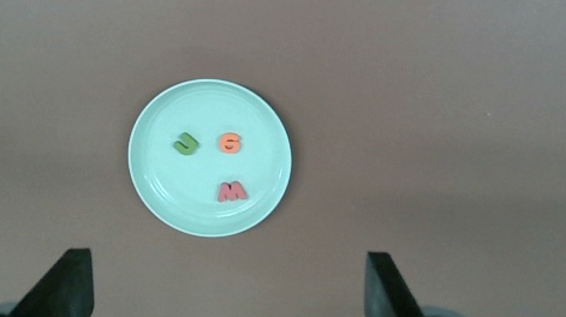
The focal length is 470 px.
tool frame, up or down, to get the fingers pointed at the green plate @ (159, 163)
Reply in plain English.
To aim directly at the green plate @ (159, 163), the end effector must shift, in its own frame, down.

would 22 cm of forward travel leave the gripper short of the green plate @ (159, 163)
yes

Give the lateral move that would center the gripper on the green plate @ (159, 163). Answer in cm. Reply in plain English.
The left-right offset of the green plate @ (159, 163) with respect to the end effector is 11.7 cm left.

